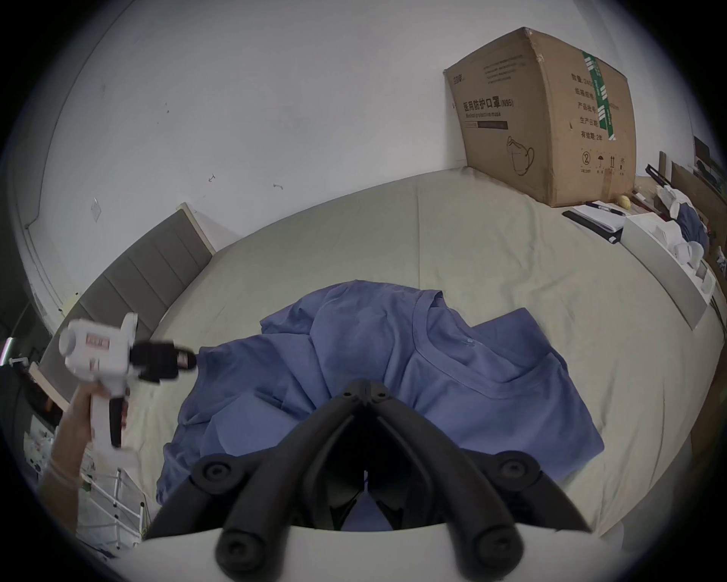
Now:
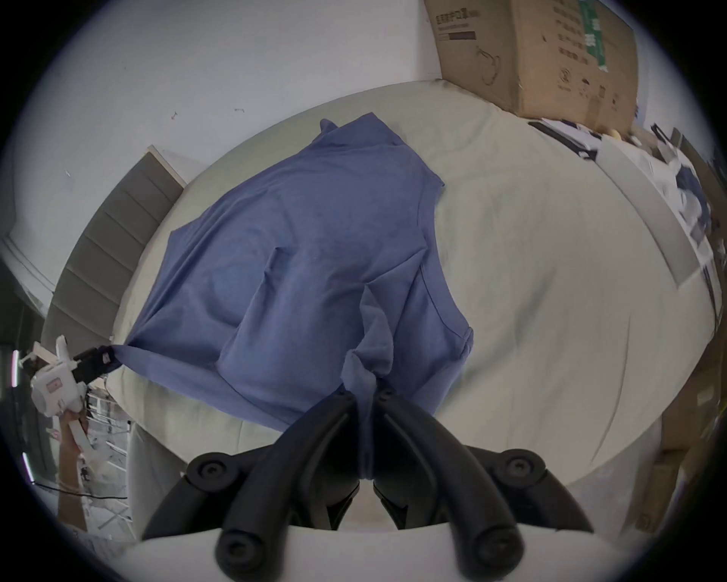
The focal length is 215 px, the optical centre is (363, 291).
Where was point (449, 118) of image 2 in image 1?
[502, 219]
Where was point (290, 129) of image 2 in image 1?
[337, 216]
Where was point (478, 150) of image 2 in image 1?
[541, 256]
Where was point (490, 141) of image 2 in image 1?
[546, 244]
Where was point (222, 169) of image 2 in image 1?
[262, 247]
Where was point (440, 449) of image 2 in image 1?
on the gripper
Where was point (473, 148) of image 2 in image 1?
[537, 255]
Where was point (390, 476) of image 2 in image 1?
on the gripper
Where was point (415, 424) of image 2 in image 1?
on the gripper
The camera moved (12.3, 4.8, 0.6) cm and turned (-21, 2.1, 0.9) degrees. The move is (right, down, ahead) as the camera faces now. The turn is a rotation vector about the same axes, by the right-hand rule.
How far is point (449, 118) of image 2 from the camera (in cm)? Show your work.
In image 1: (502, 219)
Lens distortion: too large to triangulate
Depth by eye ≈ 32.8 cm
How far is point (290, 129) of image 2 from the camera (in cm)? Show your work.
In image 1: (337, 216)
Lens distortion: too large to triangulate
Depth by eye ≈ 57.0 cm
